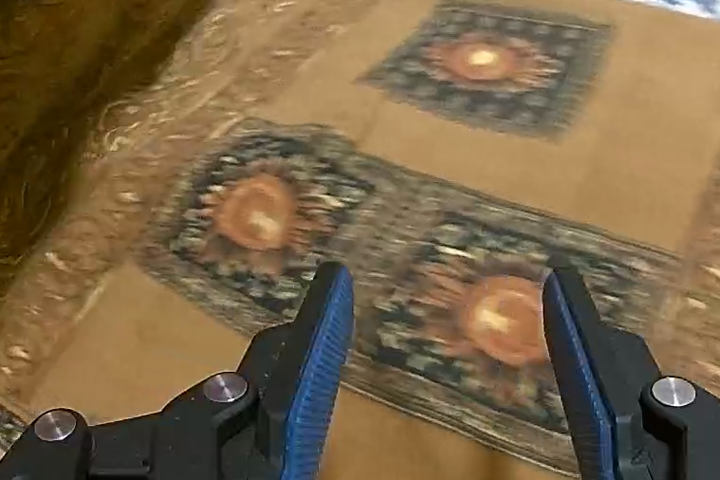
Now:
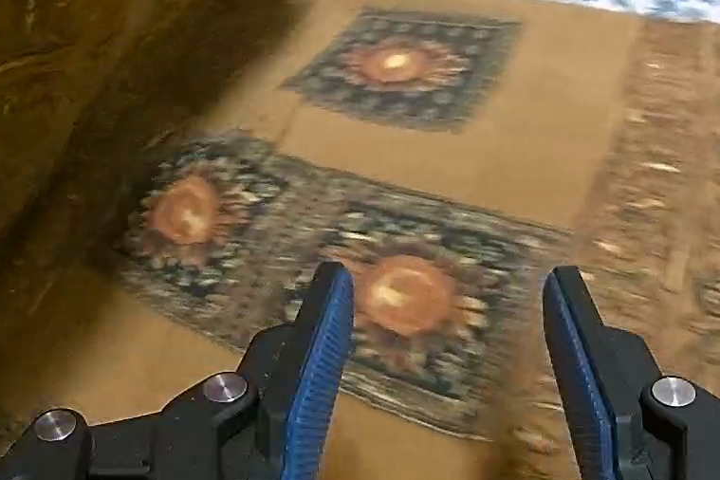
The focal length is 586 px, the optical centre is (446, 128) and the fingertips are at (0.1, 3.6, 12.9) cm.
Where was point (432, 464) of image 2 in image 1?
out of view
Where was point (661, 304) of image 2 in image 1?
out of view
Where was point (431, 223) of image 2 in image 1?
[534, 241]
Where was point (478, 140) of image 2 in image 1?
[577, 151]
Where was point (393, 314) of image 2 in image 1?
[498, 340]
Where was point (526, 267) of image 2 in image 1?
[638, 294]
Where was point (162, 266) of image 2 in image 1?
[230, 273]
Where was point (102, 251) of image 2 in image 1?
[159, 253]
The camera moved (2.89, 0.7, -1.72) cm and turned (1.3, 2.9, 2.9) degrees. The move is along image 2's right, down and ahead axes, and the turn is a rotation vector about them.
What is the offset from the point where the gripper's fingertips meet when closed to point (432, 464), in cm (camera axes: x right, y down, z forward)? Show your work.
Match in image 1: out of view, so can't triangulate
Estimated depth ≈ 14.7 cm
Right of the camera ≈ -0.4 cm
Down from the camera ≈ 9.6 cm
From the fingertips = (right, down, depth) − fingertips = (-0.4, 9.6, 14.7) − (0.1, 3.6, 12.9) = (-0.5, 6.0, 1.8) cm
Is that point where the fingertips would close? no
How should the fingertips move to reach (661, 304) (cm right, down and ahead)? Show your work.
Match in image 1: out of view, so can't triangulate
Estimated depth ≈ 18.1 cm
Right of the camera ≈ 7.2 cm
Down from the camera ≈ 5.9 cm
From the fingertips = (right, down, depth) − fingertips = (7.2, 5.9, 18.1) − (0.1, 3.6, 12.9) = (7.1, 2.3, 5.2) cm
Is that point where the fingertips would close? no
